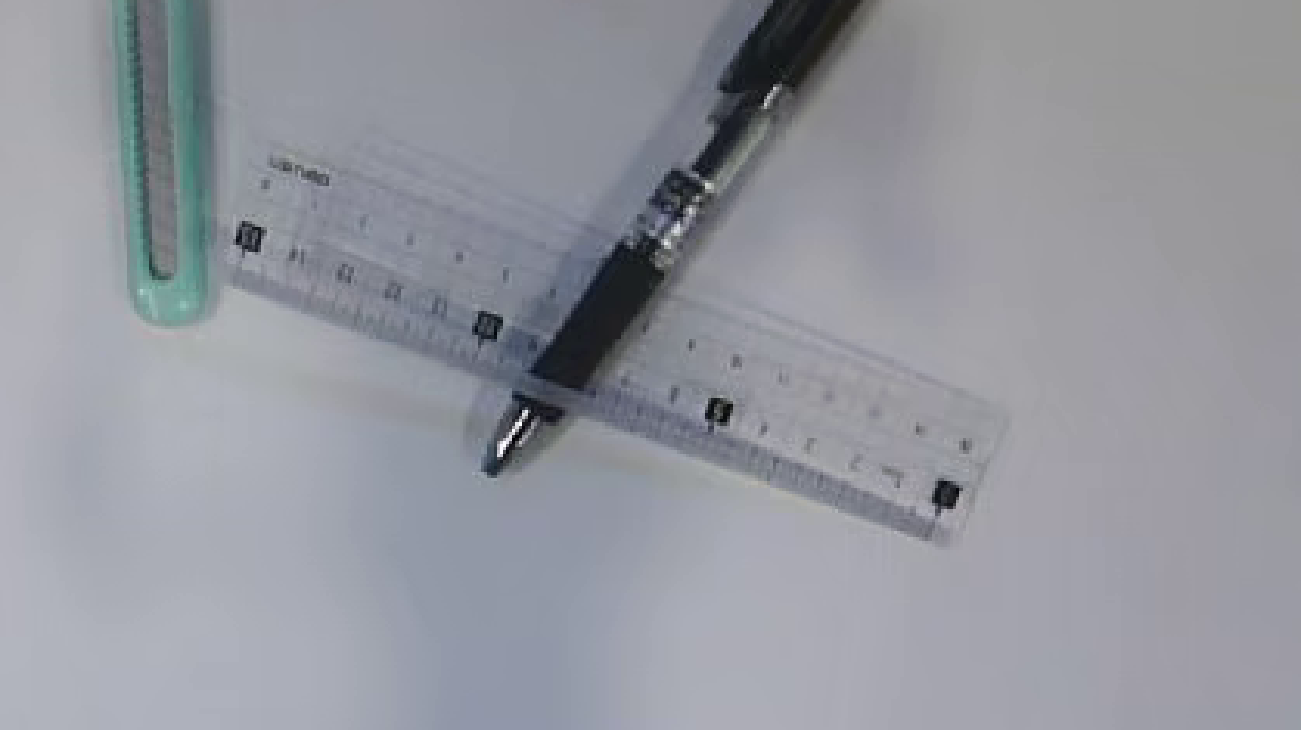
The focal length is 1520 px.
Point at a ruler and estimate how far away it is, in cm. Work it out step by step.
Location: (383, 246)
Edges: (239, 191), (986, 471)
Size in pixels = √((986 − 239)² + (471 − 191)²) = 798 px
Real size ≈ 16.0 cm
Depth = focal length × real size ÷ size in pixels = 1520 × 16.0 ÷ 798 = 30.5 cm
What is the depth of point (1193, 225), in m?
0.304
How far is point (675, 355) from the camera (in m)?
0.309
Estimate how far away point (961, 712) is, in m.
0.316
